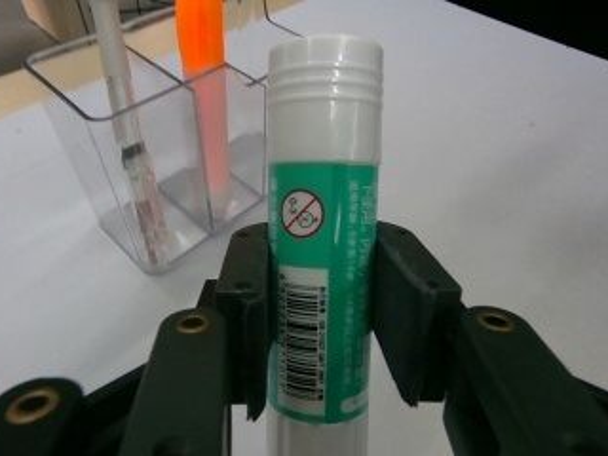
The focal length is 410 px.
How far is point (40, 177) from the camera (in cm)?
26.7
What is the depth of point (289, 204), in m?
0.079
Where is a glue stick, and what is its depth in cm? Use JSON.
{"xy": [325, 69], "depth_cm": 7.3}
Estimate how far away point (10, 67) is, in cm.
157.5
